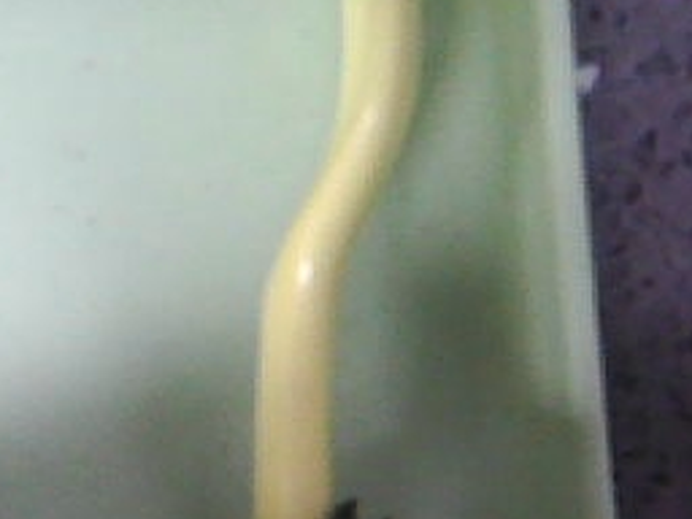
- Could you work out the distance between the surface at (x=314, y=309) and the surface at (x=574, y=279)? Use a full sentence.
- The distance from the surface at (x=314, y=309) to the surface at (x=574, y=279) is 2.7 cm.
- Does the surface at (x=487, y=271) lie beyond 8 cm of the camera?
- Yes.
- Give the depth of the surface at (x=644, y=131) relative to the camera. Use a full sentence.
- The distance between the lens and the surface at (x=644, y=131) is 13.9 cm.
